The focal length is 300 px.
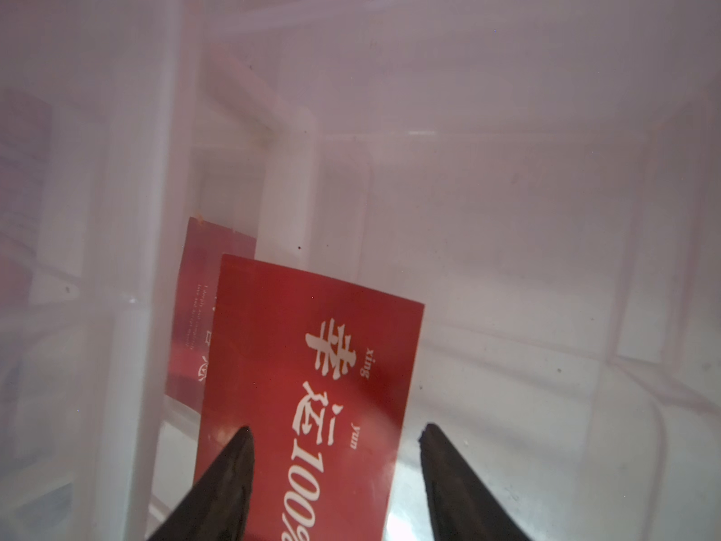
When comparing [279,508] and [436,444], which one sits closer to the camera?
[436,444]

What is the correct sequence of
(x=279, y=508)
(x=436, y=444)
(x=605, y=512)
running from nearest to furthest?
(x=436, y=444)
(x=279, y=508)
(x=605, y=512)

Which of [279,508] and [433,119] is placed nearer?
[279,508]

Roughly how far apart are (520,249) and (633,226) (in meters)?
0.05

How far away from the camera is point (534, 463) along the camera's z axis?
165 millimetres

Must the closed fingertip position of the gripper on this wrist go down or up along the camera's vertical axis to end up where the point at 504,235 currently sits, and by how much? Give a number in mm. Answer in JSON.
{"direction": "up", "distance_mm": 69}

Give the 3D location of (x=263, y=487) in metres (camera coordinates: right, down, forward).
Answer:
(-0.044, 0.090, 0.133)

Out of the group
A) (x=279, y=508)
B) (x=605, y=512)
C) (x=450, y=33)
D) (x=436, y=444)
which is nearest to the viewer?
(x=436, y=444)

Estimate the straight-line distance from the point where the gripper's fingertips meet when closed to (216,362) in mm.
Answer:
77

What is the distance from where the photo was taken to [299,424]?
0.13 metres

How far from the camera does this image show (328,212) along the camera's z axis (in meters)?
0.21

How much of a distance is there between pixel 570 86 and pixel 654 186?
0.06 meters

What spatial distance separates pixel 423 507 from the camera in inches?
7.30

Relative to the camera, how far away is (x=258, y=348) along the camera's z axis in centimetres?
13.3

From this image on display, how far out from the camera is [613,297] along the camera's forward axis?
15.5 centimetres

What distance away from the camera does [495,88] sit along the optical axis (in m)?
0.17

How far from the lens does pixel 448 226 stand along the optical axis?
182 mm

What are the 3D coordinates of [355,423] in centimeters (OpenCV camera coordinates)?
(-0.2, 5.5, 11.8)

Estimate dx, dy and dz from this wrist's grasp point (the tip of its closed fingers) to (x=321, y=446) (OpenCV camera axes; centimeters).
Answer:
(-1.0, 1.7, 2.8)

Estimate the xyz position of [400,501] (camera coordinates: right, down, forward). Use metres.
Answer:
(0.024, 0.134, 0.191)

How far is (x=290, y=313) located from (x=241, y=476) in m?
0.06

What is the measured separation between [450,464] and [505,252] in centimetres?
12.1

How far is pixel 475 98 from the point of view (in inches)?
6.99

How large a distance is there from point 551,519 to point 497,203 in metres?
0.16

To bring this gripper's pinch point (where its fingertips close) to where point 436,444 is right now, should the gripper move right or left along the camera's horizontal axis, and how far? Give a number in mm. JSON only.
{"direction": "right", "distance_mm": 28}

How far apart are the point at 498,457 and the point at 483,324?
68mm

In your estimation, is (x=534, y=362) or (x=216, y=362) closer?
(x=216, y=362)
